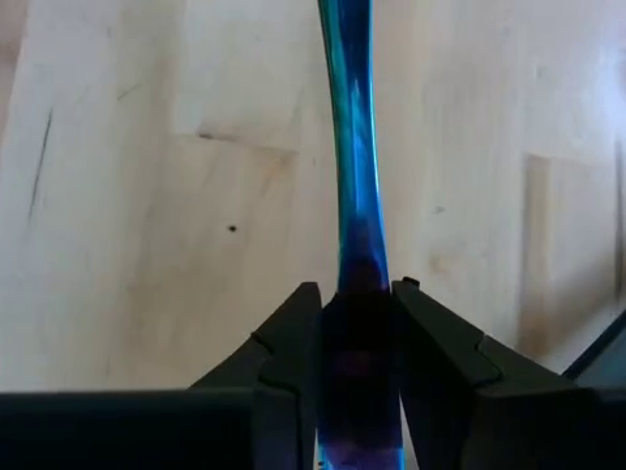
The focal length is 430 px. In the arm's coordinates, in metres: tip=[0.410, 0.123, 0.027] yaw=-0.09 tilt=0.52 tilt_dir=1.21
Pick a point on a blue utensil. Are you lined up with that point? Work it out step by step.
Blue utensil: at (352, 157)
Where the gripper would land: (365, 304)
Error right in the image: about -0.004 m
Error up in the image: about 0.036 m
Image right, in the arm's axes = (cos(yaw), sin(yaw)) = (cos(-0.09), sin(-0.09)) = (0.996, -0.090)
Image up, in the arm's axes = (-sin(yaw), cos(yaw)) = (0.090, 0.996)
Move = error right * image right + error up * image up = -0.004 * (0.996, -0.090) + 0.036 * (0.090, 0.996) = (-0.001, 0.036) m
Target = tip + move = (0.410, 0.123) + (-0.001, 0.036) = (0.409, 0.159) m
Length of the move = sqrt((-0.001)^2 + 0.036^2) = 0.036 m
Lined up (within 0.02 m)? 0.036 >= 0.02, so no
